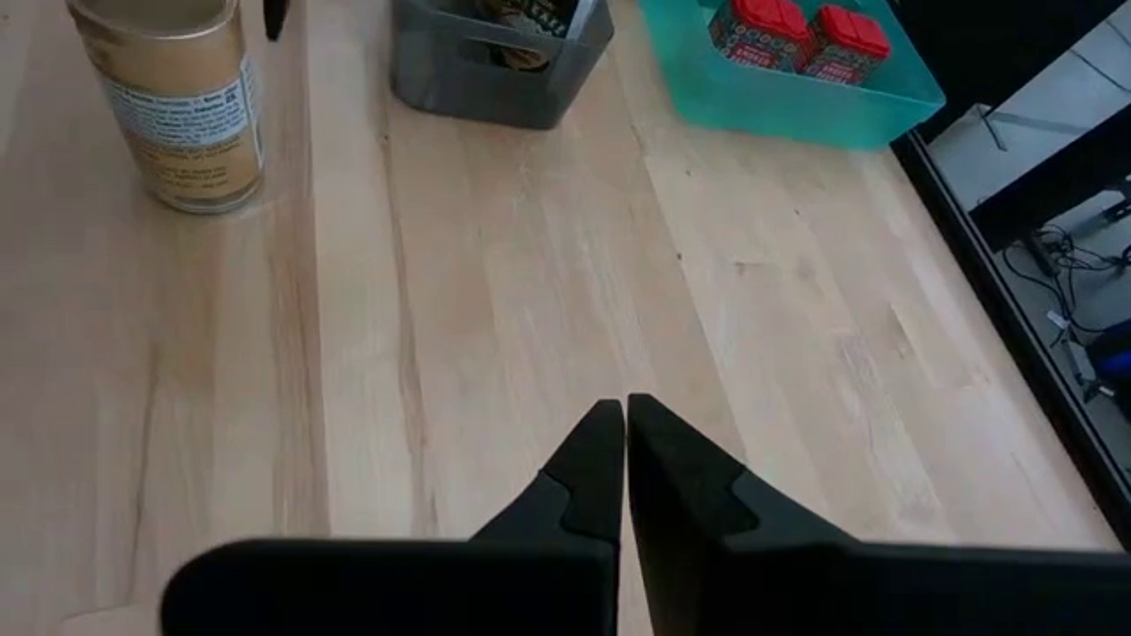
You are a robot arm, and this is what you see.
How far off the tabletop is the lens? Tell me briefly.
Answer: The lens's height over the tabletop is 0.291 m.
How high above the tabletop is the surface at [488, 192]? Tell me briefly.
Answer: Measured up from the tabletop, the surface at [488, 192] is at 0.000 m.
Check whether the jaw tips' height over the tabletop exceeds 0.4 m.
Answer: no
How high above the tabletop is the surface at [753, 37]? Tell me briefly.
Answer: Relative to the tabletop, the height of the surface at [753, 37] is 0.061 m.
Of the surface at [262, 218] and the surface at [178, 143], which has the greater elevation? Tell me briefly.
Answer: The one that's higher is the surface at [178, 143].
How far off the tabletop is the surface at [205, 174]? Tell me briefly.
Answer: The surface at [205, 174] is 0.033 m above the tabletop.
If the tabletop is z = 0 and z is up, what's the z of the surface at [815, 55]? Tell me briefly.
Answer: Relative to the tabletop, the height of the surface at [815, 55] is 0.056 m.
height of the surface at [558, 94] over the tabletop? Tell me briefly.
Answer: The surface at [558, 94] is 0.033 m above the tabletop.
